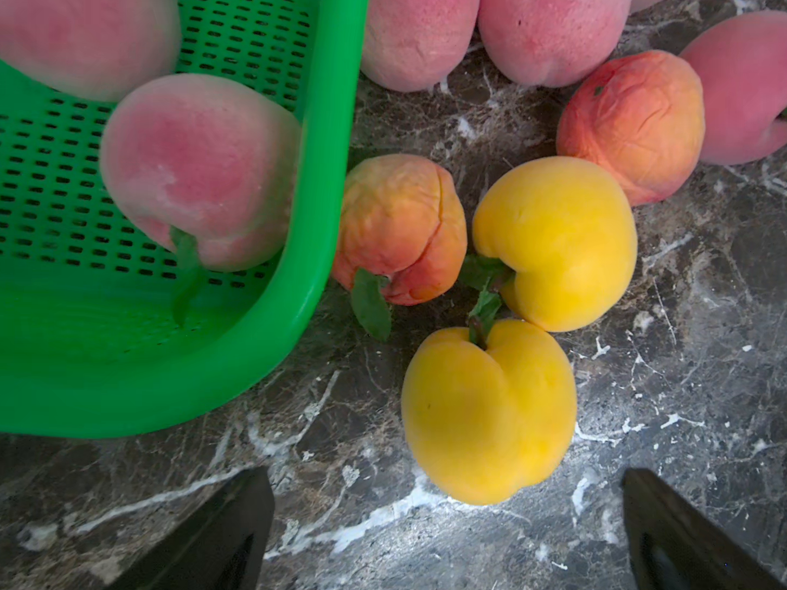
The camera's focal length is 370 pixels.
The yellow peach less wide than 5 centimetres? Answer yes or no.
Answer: no
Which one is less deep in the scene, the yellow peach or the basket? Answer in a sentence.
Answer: Of the yellow peach and the basket, the one in front from the camera's view is the basket.
